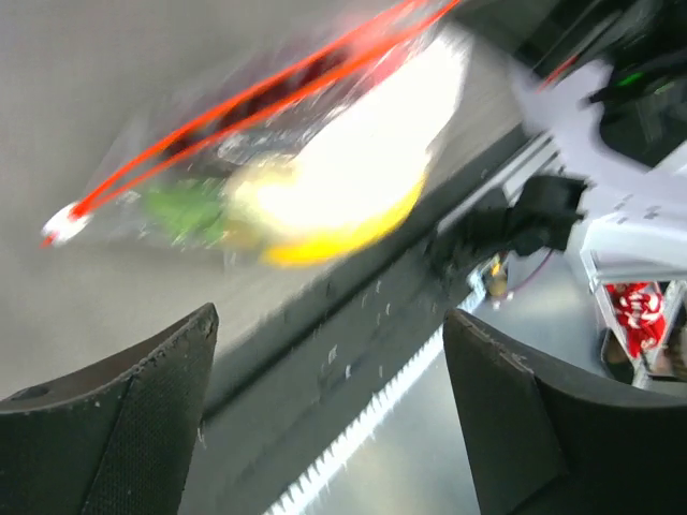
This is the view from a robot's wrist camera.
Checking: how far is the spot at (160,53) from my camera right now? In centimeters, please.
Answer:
roughly 36.4 cm
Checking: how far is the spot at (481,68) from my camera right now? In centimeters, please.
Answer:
roughly 64.8 cm
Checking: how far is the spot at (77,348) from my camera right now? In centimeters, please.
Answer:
roughly 30.8 cm
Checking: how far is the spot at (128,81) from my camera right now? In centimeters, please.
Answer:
roughly 34.6 cm
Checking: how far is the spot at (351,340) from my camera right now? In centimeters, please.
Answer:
roughly 45.3 cm
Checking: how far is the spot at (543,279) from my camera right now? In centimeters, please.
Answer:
roughly 68.9 cm
